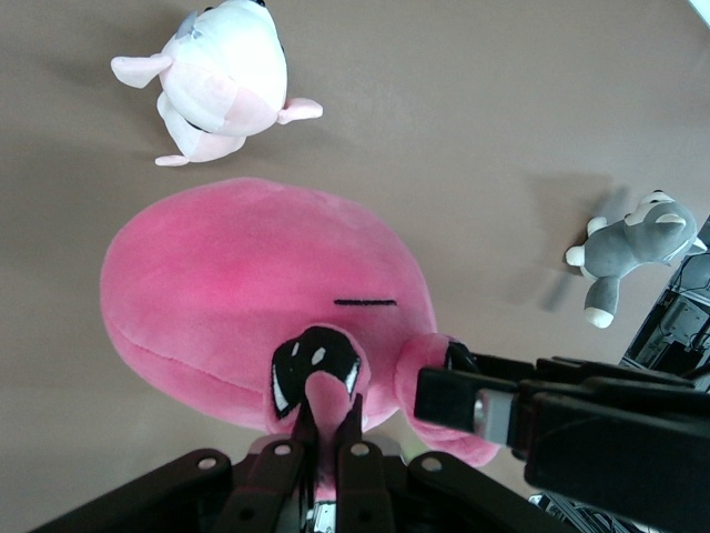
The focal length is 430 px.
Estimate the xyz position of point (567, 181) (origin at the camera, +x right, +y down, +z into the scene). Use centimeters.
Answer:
(37.1, -15.9, 75.9)

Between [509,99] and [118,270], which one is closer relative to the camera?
[118,270]

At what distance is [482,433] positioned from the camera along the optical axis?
161 mm

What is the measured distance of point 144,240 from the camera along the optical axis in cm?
19.2

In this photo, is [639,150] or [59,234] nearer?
[59,234]

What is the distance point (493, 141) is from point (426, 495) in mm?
637

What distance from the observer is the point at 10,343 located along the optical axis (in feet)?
1.57

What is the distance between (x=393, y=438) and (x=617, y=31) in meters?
0.78

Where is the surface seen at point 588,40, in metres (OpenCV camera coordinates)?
(0.358, -0.358, 0.662)

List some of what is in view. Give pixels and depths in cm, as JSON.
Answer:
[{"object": "dark eye", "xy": [315, 361], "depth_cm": 15.5}]

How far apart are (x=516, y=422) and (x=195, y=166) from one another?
451mm

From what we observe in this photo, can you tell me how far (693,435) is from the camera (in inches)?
5.22

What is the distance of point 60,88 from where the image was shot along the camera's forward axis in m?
0.41

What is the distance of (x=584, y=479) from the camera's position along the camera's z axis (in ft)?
0.48

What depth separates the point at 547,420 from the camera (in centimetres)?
15.0

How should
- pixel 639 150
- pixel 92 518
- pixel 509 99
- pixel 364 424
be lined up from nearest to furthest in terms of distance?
pixel 92 518 < pixel 364 424 < pixel 509 99 < pixel 639 150

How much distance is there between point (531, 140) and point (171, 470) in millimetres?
716

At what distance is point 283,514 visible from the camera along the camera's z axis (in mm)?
93
